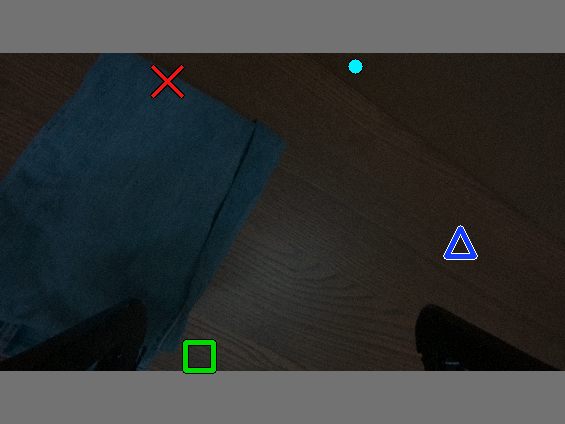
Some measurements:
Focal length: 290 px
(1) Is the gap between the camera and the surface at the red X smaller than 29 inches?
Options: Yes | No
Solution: Yes
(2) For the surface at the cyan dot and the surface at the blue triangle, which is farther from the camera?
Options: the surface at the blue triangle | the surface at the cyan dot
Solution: the surface at the blue triangle
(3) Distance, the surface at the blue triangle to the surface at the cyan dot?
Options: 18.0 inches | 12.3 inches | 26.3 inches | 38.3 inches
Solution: 12.3 inches
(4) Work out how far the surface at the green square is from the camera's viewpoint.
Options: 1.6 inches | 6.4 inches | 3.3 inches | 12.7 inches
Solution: 12.7 inches
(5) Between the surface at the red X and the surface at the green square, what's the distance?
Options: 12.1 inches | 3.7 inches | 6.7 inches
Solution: 12.1 inches
